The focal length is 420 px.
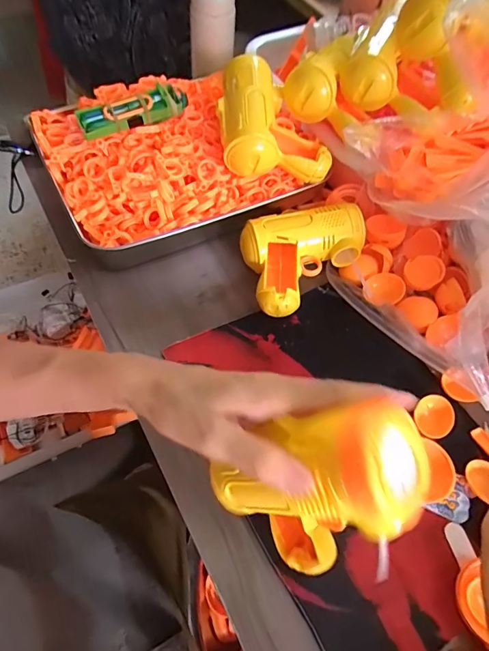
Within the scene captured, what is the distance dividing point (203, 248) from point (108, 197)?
0.377 feet

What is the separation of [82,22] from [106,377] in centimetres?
93.1

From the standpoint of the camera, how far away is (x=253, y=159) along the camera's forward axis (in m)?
0.428

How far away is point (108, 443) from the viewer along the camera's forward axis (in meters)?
0.641

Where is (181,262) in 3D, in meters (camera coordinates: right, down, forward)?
(-0.072, -0.072, 0.478)

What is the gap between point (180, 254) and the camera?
479 millimetres

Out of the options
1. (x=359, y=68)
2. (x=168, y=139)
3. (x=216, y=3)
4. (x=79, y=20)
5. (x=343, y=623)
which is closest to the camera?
(x=343, y=623)

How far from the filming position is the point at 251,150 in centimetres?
42.0

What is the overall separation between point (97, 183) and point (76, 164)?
0.115ft

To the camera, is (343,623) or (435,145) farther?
(435,145)

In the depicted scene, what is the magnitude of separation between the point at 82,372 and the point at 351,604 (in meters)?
0.266

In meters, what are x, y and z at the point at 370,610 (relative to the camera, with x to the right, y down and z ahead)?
(0.096, 0.217, 0.317)

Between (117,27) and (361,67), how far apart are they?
688 mm

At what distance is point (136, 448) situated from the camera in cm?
68.3

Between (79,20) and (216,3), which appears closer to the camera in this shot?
(216,3)

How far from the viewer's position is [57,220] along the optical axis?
0.502 metres

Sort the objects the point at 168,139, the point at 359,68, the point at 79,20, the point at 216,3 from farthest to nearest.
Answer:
the point at 79,20, the point at 216,3, the point at 168,139, the point at 359,68

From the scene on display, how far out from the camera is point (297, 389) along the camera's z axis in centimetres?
24.8

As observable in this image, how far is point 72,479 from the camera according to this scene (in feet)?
2.081

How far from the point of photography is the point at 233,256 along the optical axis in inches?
19.50

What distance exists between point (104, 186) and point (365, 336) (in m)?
0.357

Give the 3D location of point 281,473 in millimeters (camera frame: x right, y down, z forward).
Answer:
(19, 77, 219)
